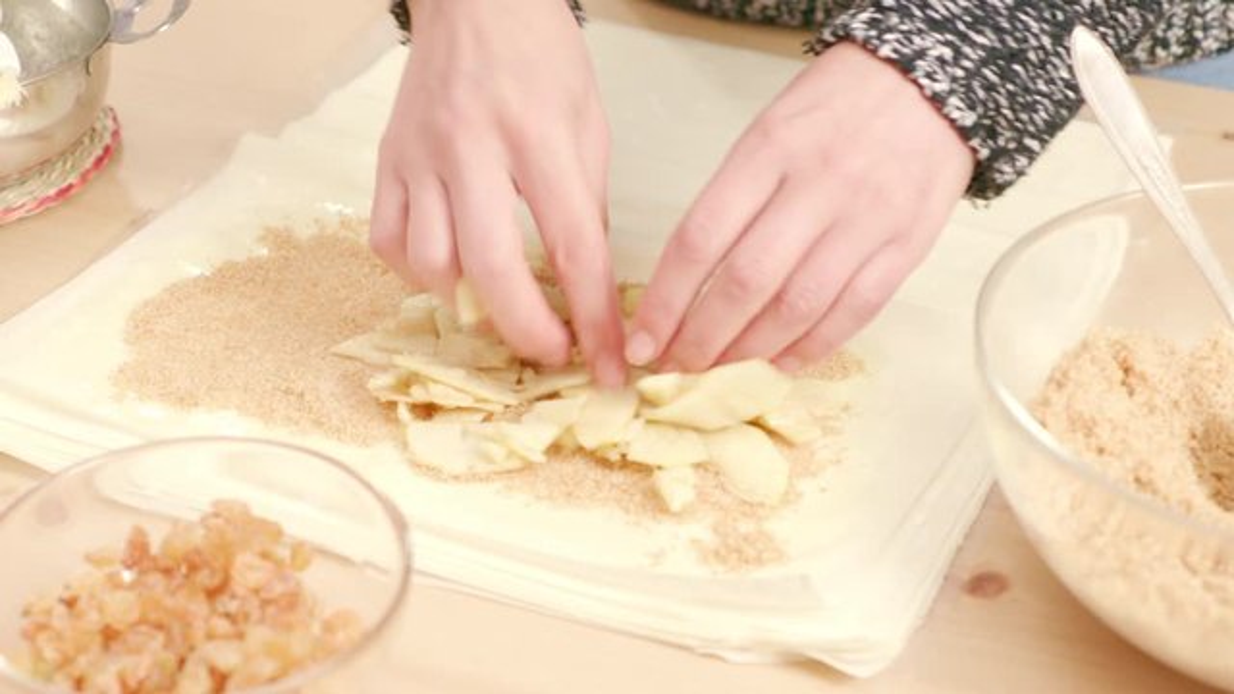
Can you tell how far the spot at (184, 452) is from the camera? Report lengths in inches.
About 31.6 in.
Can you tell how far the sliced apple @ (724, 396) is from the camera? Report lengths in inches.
About 35.5 in.
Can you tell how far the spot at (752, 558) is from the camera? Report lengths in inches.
About 33.7 in.
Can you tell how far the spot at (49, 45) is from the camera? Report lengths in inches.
About 42.0 in.
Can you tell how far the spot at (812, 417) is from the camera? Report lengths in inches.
About 36.3 in.
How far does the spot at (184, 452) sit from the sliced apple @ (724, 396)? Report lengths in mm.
About 192 mm.
